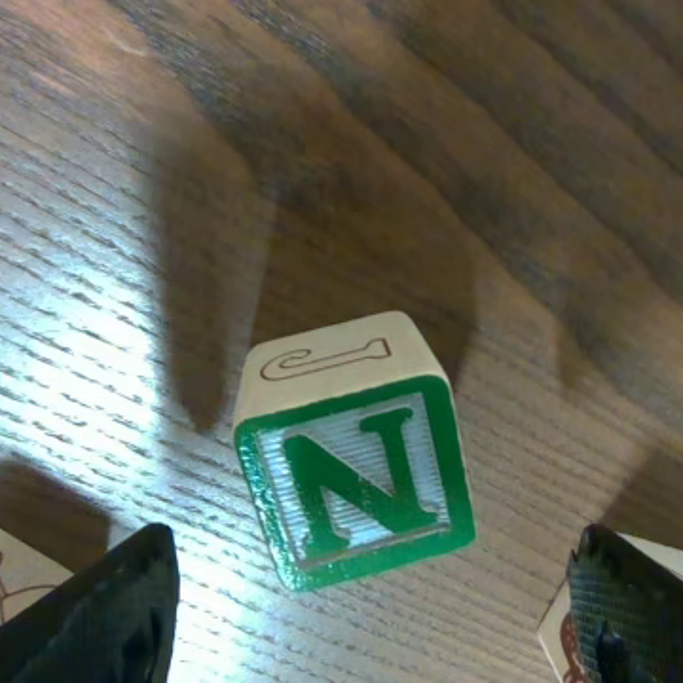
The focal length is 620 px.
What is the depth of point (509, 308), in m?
0.112
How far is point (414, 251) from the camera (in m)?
0.106
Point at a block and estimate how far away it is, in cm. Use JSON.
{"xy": [348, 427], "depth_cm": 8.2}
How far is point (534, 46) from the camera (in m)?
0.098
